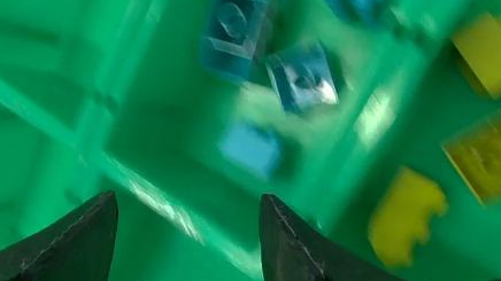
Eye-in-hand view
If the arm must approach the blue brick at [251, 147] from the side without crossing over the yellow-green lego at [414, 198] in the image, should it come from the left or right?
left
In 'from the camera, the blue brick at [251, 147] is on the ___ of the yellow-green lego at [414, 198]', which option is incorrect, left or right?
right
